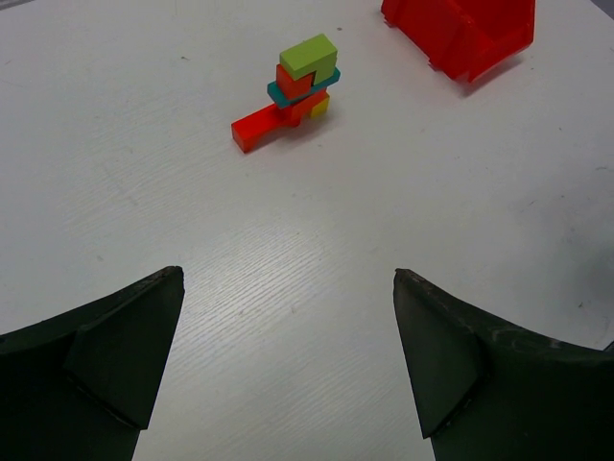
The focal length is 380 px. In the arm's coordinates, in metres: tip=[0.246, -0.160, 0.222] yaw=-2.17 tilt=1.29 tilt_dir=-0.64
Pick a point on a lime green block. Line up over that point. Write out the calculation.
Lime green block: pixel (314, 55)
Where the gripper would land: (265, 343)
Offset right in the image: about 0.030 m
Offset up in the image: about 0.245 m
Image right, in the arm's axes = (cos(yaw), sin(yaw)) = (cos(-2.17), sin(-2.17)) = (-0.564, -0.826)
Image up, in the arm's axes = (-sin(yaw), cos(yaw)) = (0.826, -0.564)
Move = offset right * image right + offset up * image up = 0.030 * (-0.564, -0.826) + 0.245 * (0.826, -0.564) = (0.185, -0.163) m
New position = tip + move = (0.246, -0.160) + (0.185, -0.163) = (0.431, -0.323) m
Length of the move = sqrt(0.185^2 + (-0.163)^2) = 0.247 m
Already lined up (within 0.02 m)? 0.247 >= 0.02, so no
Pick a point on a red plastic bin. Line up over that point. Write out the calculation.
Red plastic bin: pixel (465, 36)
Where the gripper would land: (265, 343)
Offset right in the image: about 0.213 m
Offset up in the image: about 0.334 m
Image right, in the arm's axes = (cos(yaw), sin(yaw)) = (cos(-2.17), sin(-2.17)) = (-0.564, -0.826)
Image up, in the arm's axes = (-sin(yaw), cos(yaw)) = (0.826, -0.564)
Move = offset right * image right + offset up * image up = 0.213 * (-0.564, -0.826) + 0.334 * (0.826, -0.564) = (0.156, -0.364) m
New position = tip + move = (0.246, -0.160) + (0.156, -0.364) = (0.402, -0.524) m
Length of the move = sqrt(0.156^2 + (-0.364)^2) = 0.396 m
Already lined up (within 0.02 m)? 0.396 >= 0.02, so no
